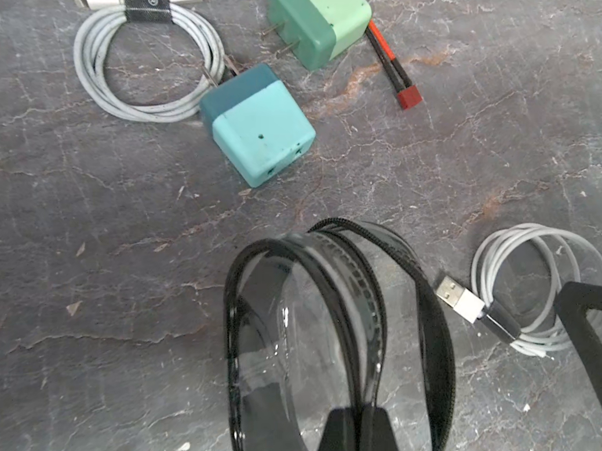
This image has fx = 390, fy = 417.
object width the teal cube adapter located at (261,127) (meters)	0.044
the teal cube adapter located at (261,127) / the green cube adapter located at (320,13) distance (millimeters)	73
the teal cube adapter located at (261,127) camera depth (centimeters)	19.0
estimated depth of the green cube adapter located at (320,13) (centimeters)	21.4
